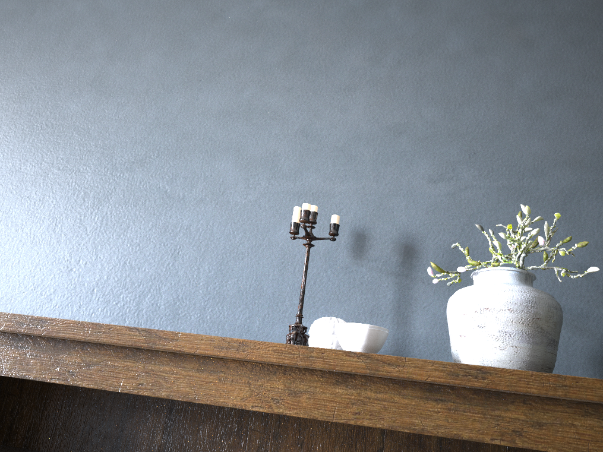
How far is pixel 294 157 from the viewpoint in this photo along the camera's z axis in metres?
1.71

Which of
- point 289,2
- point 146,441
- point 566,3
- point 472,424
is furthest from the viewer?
point 289,2

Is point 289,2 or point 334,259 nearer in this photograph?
point 334,259

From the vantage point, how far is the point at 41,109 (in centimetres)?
195

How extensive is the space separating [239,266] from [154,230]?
316 millimetres

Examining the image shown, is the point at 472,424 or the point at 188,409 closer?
the point at 472,424

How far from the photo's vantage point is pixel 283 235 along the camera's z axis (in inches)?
63.7

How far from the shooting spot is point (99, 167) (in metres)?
1.82

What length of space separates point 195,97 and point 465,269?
1129 mm

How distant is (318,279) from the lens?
5.10 ft

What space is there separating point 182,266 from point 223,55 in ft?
2.57

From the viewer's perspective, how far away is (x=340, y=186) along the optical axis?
1643 millimetres

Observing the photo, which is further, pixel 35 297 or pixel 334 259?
pixel 35 297

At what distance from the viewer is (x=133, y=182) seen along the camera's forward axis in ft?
5.82

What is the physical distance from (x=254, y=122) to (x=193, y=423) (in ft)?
3.16

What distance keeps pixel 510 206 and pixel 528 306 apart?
53cm

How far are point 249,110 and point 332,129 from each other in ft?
0.97

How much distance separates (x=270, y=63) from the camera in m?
1.85

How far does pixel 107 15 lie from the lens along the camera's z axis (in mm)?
2051

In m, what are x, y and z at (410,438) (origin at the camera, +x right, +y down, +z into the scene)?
(0.28, 0.54, 1.32)

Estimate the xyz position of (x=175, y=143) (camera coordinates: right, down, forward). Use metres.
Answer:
(-0.43, -0.28, 1.80)

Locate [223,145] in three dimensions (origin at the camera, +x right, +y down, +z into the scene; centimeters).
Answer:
(-26, -27, 176)

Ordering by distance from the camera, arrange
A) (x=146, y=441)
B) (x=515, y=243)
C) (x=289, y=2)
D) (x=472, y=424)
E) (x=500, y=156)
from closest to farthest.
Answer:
(x=472, y=424), (x=515, y=243), (x=146, y=441), (x=500, y=156), (x=289, y=2)
